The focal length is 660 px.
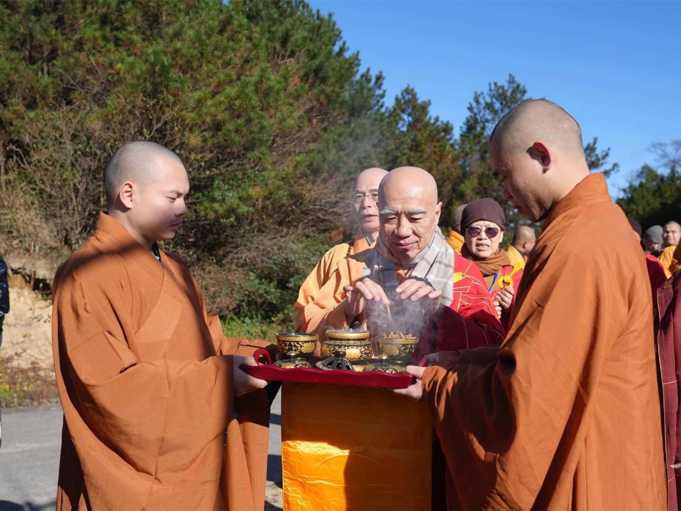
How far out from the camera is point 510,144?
2423 millimetres

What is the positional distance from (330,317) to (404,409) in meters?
0.86

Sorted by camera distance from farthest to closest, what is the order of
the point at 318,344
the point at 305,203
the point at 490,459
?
the point at 305,203, the point at 318,344, the point at 490,459

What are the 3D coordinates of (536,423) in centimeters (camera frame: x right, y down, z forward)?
(63, 54, 211)

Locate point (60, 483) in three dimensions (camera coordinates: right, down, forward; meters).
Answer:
(-1.24, 1.01, 2.93)

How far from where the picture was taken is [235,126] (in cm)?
1218

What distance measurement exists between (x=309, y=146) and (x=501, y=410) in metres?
12.7

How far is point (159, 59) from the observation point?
11.3 meters

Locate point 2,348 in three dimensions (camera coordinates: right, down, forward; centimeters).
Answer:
(-543, 149, 1063)

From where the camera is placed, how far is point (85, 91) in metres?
12.4

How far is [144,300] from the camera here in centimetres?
285

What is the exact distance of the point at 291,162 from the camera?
13.7 m

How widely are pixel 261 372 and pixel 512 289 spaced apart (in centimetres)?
241

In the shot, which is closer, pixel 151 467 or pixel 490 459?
pixel 490 459

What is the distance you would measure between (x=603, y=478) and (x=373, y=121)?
1612 centimetres

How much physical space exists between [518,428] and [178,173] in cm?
186

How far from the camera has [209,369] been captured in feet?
9.05

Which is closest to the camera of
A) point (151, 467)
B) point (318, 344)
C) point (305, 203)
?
point (151, 467)

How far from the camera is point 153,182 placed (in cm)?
297

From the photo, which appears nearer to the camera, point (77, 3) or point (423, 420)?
point (423, 420)

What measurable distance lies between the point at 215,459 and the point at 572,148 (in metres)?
1.94

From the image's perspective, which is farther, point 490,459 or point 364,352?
point 364,352

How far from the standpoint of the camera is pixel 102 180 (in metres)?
12.4
